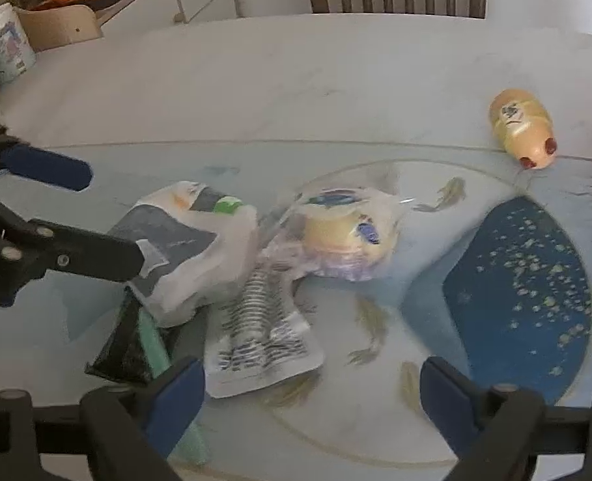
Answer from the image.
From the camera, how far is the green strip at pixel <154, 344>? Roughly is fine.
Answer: 267 mm, roughly.
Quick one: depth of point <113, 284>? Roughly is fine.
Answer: Approximately 350 mm.
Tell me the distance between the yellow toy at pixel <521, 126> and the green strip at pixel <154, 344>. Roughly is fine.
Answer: About 305 mm, straight-line.
